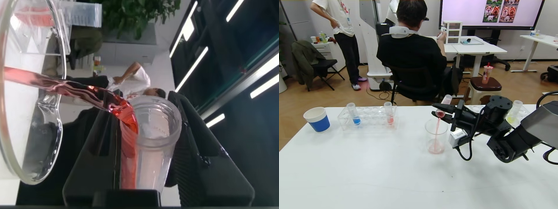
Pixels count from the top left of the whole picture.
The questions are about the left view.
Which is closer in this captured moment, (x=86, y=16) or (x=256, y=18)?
(x=86, y=16)

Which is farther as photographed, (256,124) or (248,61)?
(256,124)

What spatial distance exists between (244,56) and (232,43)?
40.4 centimetres

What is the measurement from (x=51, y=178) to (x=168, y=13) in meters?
2.836

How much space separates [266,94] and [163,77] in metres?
1.871

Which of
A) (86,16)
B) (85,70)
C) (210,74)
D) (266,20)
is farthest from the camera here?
(210,74)

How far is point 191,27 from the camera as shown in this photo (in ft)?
17.673

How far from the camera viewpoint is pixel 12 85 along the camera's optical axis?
260 millimetres

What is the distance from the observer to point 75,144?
819mm

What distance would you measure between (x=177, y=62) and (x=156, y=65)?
7.521ft

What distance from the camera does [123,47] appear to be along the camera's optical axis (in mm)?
3239

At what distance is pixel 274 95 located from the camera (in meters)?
3.422

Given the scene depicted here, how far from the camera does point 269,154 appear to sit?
3435 millimetres

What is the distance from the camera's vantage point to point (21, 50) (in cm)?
28.2

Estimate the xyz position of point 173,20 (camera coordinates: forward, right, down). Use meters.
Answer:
(4.299, 0.737, -1.846)

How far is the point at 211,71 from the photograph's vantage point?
4769 mm

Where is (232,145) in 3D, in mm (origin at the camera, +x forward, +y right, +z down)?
(4244, 1994, 888)
